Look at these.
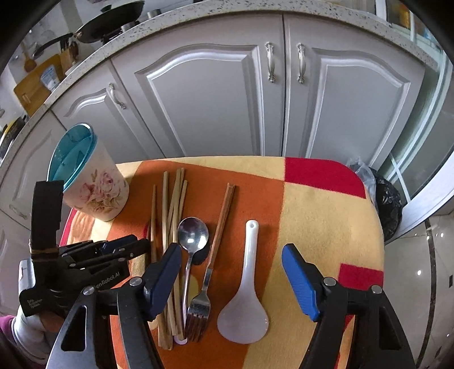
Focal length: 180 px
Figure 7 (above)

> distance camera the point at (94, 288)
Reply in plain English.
Measured from the camera, the point at (94, 288) is 61mm away.
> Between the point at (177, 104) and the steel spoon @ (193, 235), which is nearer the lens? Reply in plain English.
Between the steel spoon @ (193, 235) and the point at (177, 104), the one that comes first in depth is the steel spoon @ (193, 235).
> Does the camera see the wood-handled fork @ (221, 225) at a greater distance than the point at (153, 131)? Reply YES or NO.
NO
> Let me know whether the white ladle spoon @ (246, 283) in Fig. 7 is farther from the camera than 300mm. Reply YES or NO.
NO
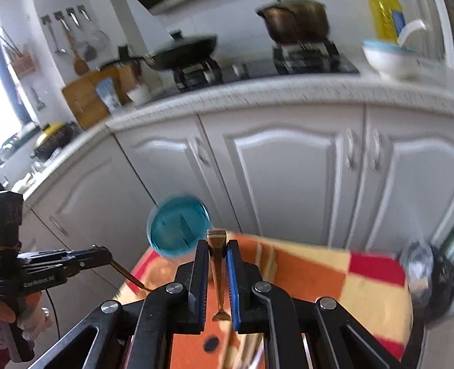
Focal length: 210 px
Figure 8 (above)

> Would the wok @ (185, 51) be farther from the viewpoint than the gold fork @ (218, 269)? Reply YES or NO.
YES
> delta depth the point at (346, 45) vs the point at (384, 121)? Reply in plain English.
Along the optical axis, the point at (346, 45) is offset behind the point at (384, 121) by 288mm.
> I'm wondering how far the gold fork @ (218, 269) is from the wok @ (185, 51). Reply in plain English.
The distance from the wok @ (185, 51) to the gold fork @ (218, 269) is 755mm.
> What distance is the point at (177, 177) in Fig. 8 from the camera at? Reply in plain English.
Relative to the camera, the point at (177, 177) in Fig. 8 sits at a depth of 808mm.
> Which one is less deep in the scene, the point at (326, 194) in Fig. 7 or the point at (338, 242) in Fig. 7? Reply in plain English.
Comparing how far the point at (326, 194) in Fig. 7 and the point at (338, 242) in Fig. 7 are from the camera, the nearer is the point at (338, 242) in Fig. 7.
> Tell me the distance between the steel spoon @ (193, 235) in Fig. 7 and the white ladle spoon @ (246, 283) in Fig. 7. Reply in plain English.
A straight line from the steel spoon @ (193, 235) in Fig. 7 to the white ladle spoon @ (246, 283) in Fig. 7 would be 83mm long.
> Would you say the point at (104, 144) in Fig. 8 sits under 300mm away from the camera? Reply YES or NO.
NO
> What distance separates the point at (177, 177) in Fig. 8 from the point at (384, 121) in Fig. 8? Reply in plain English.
The actual distance between the point at (177, 177) in Fig. 8 and the point at (384, 121) in Fig. 8 is close to 722mm.
